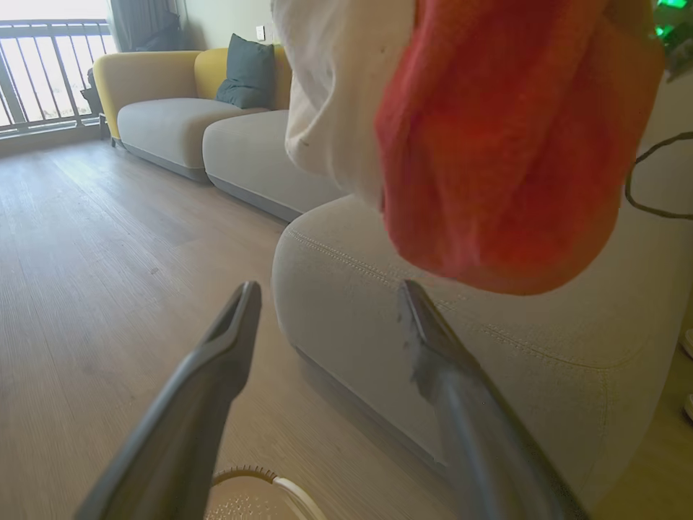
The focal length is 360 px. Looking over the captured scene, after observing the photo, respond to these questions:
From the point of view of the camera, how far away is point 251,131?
1304 mm

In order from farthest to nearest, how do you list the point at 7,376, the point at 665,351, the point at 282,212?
the point at 282,212 > the point at 7,376 > the point at 665,351

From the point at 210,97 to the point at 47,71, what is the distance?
149.6 centimetres

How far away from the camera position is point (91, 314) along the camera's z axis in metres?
0.926

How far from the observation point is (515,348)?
1.213ft

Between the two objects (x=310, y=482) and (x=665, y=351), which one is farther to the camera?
(x=310, y=482)

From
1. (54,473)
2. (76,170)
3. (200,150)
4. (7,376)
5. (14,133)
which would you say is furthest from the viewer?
(14,133)

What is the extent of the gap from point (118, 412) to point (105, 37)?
3.317 metres

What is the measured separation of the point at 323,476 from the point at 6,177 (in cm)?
259.2

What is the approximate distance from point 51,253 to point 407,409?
136.0 cm

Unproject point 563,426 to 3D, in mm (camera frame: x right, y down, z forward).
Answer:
(212, 163, 350)

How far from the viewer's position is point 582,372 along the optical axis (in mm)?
344

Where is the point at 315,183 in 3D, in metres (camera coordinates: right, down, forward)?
(-0.100, -0.242, 1.106)

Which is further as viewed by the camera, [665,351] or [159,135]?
[159,135]

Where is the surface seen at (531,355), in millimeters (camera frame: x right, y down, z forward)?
(186, 96, 362)

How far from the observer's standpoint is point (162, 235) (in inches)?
51.65

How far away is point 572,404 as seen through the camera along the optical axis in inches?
13.53

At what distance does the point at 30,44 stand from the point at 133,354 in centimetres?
308.2

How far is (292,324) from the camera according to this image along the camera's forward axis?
65.6 cm

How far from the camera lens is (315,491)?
563 mm

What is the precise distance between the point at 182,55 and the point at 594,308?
8.884ft

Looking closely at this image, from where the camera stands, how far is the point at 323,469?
592mm
